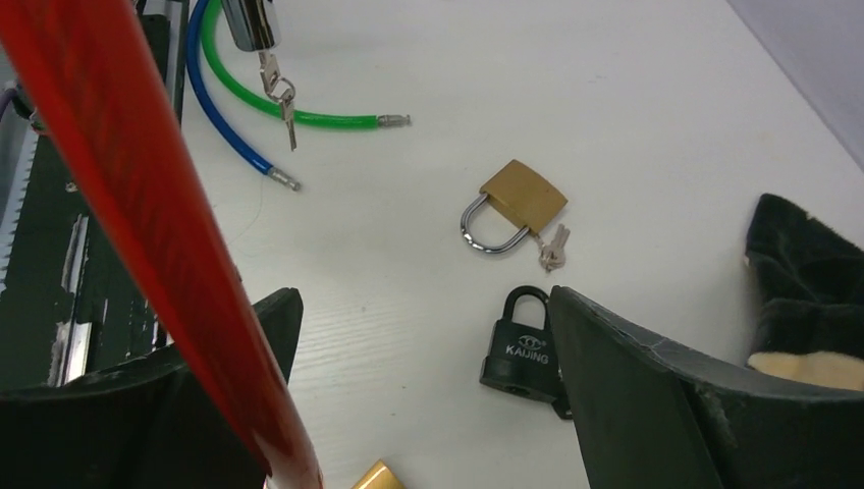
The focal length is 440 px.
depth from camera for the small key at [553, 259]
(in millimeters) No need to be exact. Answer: 389
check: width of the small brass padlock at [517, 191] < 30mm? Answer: no
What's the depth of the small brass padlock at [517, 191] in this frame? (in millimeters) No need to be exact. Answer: 406
